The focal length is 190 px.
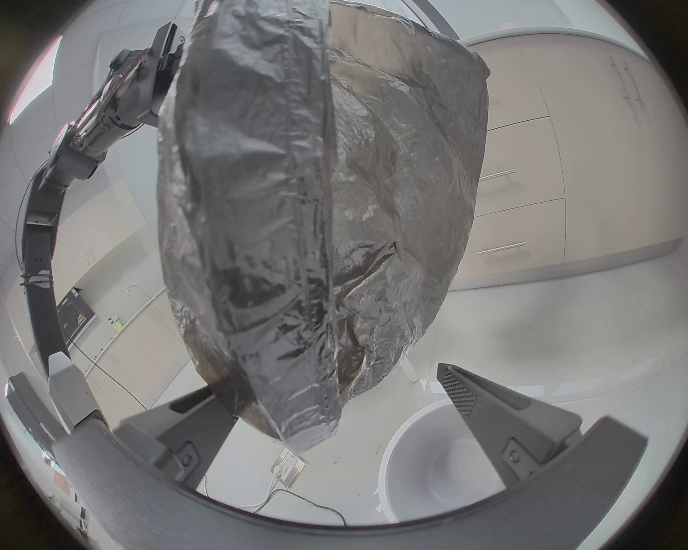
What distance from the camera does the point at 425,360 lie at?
1.832 ft

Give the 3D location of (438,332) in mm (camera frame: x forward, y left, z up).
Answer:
(616, -345, -212)

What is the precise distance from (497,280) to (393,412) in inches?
23.96

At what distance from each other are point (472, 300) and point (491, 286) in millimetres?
106

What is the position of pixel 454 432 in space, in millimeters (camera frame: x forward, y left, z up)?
(272, -227, -323)

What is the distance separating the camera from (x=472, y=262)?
1.827 feet

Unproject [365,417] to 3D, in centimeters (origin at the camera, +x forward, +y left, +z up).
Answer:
(49.3, -6.6, -44.8)

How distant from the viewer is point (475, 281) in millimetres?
650

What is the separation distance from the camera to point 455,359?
0.50 metres

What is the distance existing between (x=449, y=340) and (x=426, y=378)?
0.507 ft

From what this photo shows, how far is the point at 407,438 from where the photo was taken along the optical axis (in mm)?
234

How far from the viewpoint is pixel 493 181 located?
0.38m

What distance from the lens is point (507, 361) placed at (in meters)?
0.39

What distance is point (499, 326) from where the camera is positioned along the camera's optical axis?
49.0 cm

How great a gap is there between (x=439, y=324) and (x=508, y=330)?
0.819 feet

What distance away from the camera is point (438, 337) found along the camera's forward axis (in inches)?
23.54
